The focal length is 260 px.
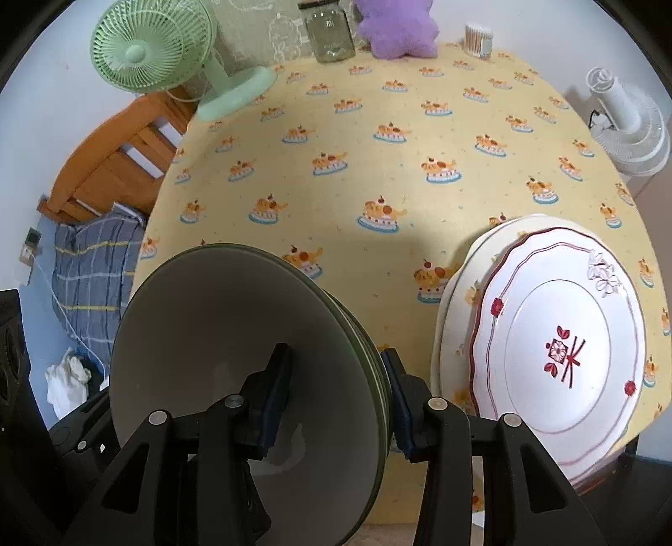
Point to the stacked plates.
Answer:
(559,349)

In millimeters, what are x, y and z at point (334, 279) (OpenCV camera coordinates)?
(0, -7, 214)

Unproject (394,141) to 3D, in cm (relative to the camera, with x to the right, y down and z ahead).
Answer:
(6.6, -16.0, 24.5)

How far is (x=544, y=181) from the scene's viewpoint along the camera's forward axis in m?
0.191

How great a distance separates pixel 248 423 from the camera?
6.9 cm

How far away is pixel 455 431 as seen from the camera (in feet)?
0.198

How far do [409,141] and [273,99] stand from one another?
0.804ft

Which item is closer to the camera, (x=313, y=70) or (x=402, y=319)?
(x=402, y=319)

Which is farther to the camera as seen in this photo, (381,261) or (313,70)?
(313,70)

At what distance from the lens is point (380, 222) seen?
21.9cm

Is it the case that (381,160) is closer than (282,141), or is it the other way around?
(381,160)

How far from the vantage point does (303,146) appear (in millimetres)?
272

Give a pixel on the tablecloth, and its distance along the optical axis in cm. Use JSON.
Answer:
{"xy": [378, 168], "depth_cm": 23.7}

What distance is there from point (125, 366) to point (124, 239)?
84.3 cm

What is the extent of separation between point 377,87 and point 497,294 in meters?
0.331

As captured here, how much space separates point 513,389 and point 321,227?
207 mm

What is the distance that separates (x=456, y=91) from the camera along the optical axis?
0.837 feet

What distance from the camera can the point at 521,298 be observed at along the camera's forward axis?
140mm

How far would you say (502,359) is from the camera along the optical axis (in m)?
0.135
